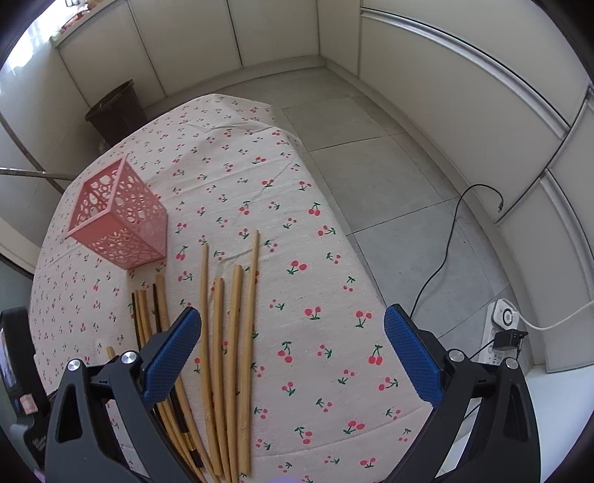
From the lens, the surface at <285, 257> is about 22 cm away.
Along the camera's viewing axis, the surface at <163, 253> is 23 cm out.
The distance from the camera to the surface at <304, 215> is 24 cm.
